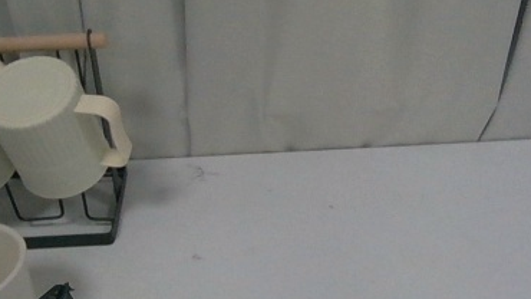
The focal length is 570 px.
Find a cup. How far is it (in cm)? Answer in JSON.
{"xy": [40, 115], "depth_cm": 42.0}
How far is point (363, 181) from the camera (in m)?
0.61
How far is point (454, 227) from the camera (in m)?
0.53
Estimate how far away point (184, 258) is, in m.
0.51
